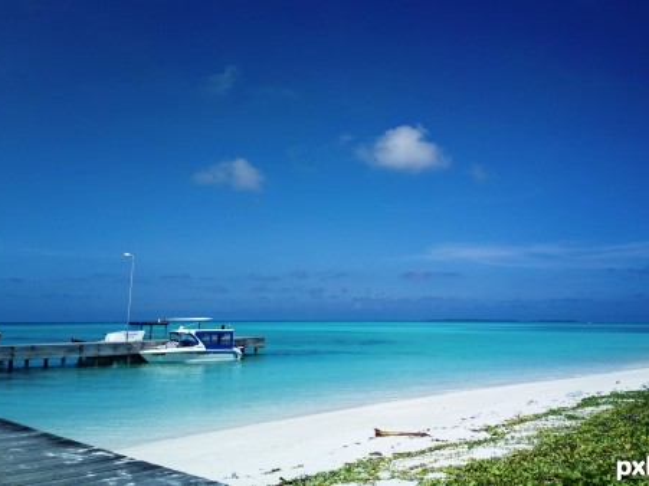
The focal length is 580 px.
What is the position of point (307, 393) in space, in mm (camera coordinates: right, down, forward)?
(-917, 8121, 31567)

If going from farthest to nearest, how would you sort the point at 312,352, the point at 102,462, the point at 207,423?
the point at 312,352 > the point at 207,423 > the point at 102,462

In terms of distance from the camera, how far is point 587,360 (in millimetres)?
53921

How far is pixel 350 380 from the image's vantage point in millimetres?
38054

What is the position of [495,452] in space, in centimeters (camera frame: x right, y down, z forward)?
(322, 393, 1086)

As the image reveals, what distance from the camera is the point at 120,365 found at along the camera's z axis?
49742 millimetres

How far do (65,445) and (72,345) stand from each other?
42.4 metres

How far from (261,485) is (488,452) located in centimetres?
432

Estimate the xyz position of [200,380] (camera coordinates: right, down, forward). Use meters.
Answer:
(-8.03, 8.95, 38.31)

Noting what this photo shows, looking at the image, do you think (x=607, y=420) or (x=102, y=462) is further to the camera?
(x=607, y=420)

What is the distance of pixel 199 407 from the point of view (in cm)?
2677

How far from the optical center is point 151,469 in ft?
24.2

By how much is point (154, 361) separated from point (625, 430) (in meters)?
43.6

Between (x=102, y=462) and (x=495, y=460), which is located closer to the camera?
(x=102, y=462)

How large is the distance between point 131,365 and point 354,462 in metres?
41.9

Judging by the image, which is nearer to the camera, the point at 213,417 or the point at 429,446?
the point at 429,446

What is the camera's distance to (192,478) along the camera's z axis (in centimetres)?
699

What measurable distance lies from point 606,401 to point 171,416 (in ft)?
54.6

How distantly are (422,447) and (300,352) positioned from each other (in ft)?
184

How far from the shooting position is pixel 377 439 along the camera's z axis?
15.7 m

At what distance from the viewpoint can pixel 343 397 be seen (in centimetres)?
2976

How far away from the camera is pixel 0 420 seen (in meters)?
11.1

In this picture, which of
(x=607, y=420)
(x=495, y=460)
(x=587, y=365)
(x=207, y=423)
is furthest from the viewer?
(x=587, y=365)
